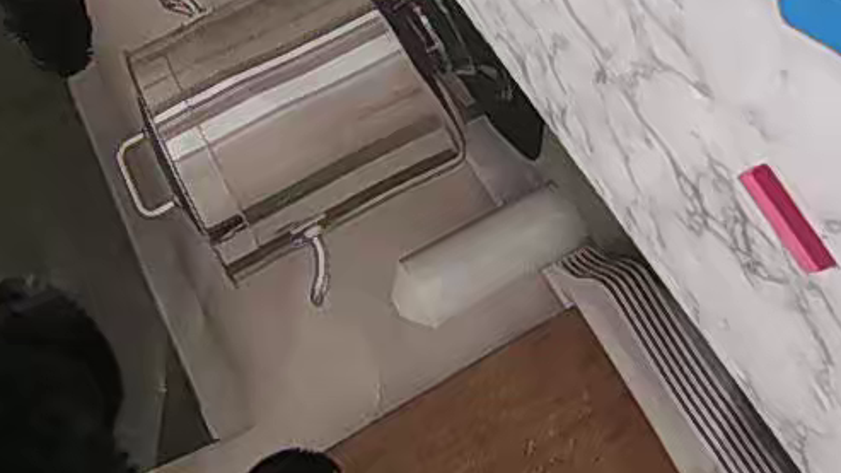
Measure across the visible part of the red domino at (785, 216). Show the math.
Actual size ≈ 4.4 cm
Edges: (753, 168), (822, 270)
Apparent size = √((822 − 753)² + (270 − 168)²) = 123 px
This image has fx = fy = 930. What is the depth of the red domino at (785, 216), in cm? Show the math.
Depth = focal length × actual size ÷ apparent size = 930 × 4.4 ÷ 123 = 33.3 cm
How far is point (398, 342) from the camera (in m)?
0.736
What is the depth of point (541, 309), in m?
0.728
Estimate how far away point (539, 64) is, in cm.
61.6
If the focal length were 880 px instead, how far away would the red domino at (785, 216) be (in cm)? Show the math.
Depth = focal length × actual size ÷ apparent size = 880 × 4.4 ÷ 123 = 31.5 cm
